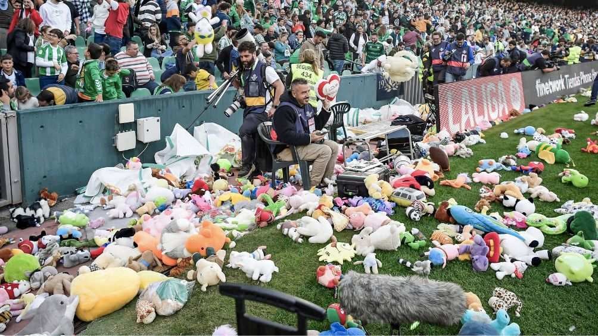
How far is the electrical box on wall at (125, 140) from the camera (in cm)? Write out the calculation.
Endpoints: (114, 140), (136, 140)
True span: about 31.0 cm
Apparent span = 136 - 114 = 22 px
Focal length: about 540 px
Depth = focal length * true span / apparent span = 540 * 31.0 / 22 = 760.9 cm
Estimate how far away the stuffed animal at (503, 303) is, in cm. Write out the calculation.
Endpoints: (489, 298), (522, 306)
True span: about 24.6 cm
Apparent span = sqrt((522 - 489)^2 + (306 - 298)^2) = 34 px
Depth = focal length * true span / apparent span = 540 * 24.6 / 34 = 390.7 cm
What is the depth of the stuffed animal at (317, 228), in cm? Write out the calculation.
Endpoints: (298, 229), (333, 229)
True span: about 33.3 cm
Apparent span = 333 - 298 = 35 px
Depth = focal length * true span / apparent span = 540 * 33.3 / 35 = 513.8 cm
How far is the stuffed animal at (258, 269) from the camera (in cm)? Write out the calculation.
Endpoints: (238, 268), (278, 271)
True span: about 33.6 cm
Apparent span = sqrt((278 - 238)^2 + (271 - 268)^2) = 40 px
Depth = focal length * true span / apparent span = 540 * 33.6 / 40 = 453.6 cm
